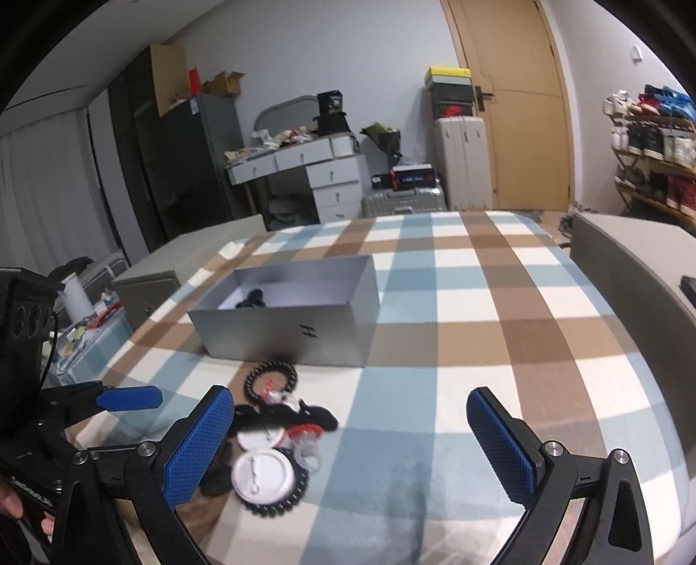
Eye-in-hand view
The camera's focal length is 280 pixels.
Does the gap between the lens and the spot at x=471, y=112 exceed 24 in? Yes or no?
yes

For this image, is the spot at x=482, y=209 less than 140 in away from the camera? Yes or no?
yes

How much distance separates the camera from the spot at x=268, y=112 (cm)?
192.2 cm

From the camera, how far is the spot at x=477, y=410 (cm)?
9.1 cm

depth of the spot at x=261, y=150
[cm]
175.4 cm

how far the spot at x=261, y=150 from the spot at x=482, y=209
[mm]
1524 mm

